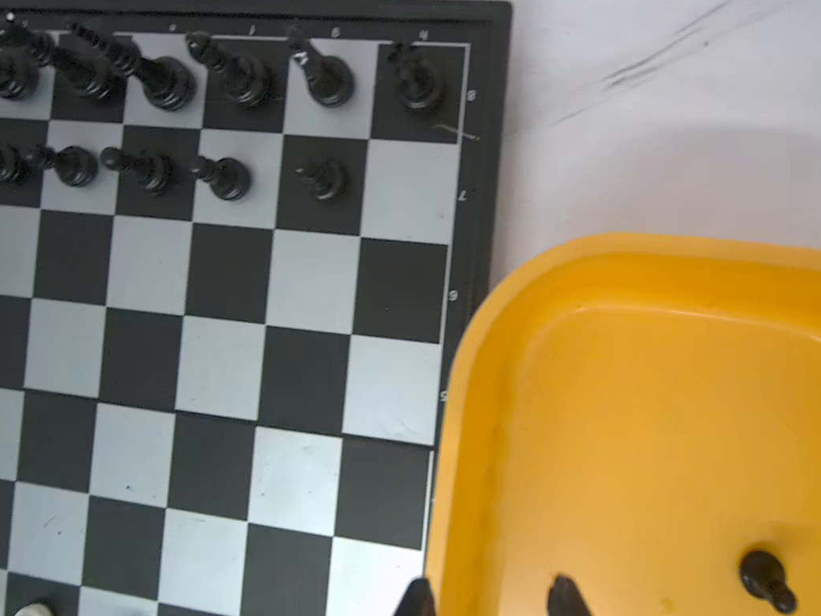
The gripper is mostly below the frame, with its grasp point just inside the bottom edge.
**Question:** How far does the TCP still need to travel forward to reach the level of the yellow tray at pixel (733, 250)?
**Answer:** 72 millimeters

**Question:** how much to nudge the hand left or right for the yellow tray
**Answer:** 68 millimeters right

